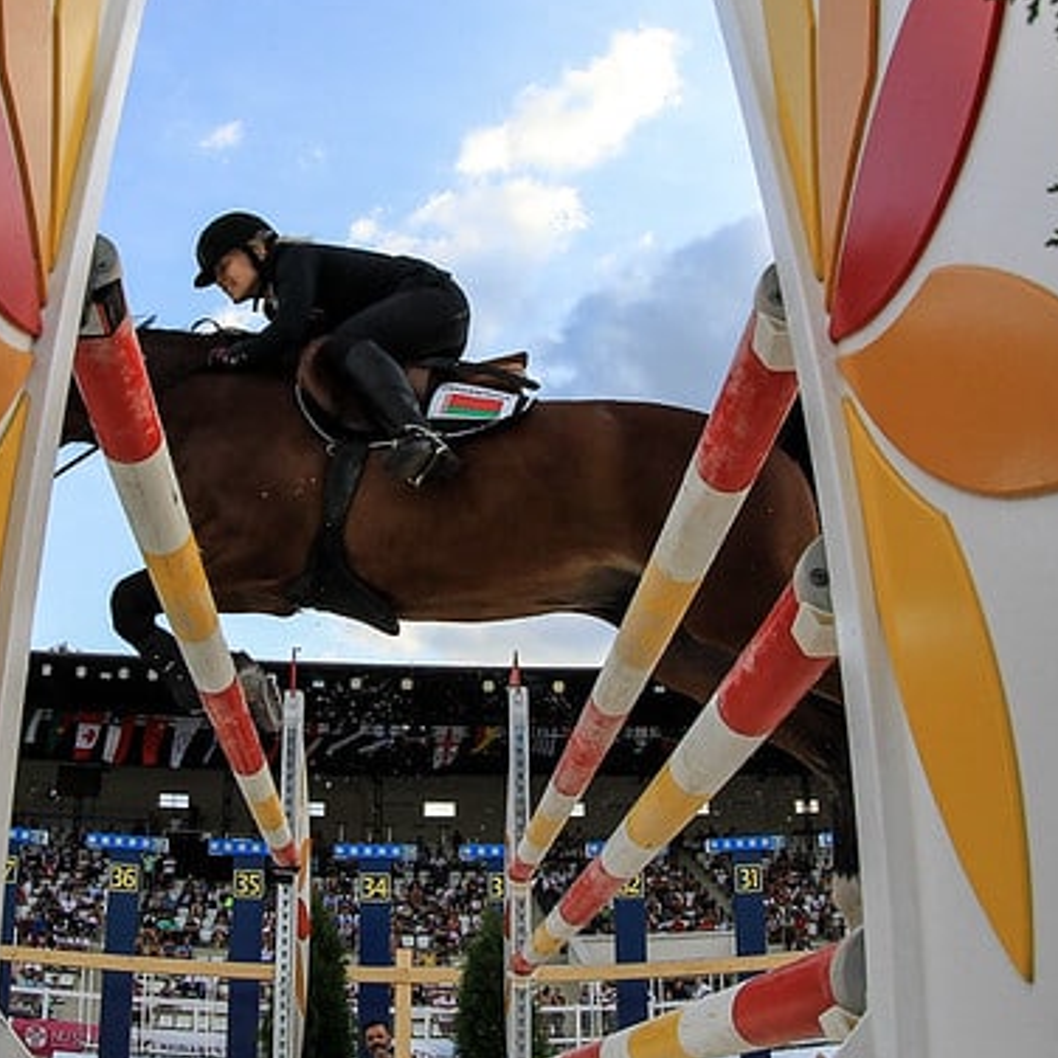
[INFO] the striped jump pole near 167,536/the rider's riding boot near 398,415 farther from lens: the rider's riding boot
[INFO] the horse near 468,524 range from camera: 4.63 meters
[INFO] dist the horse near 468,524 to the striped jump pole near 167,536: 1.32 meters
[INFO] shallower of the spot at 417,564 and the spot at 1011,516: the spot at 1011,516
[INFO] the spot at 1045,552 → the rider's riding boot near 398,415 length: 2.47 meters
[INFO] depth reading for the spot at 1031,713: 2.24 meters
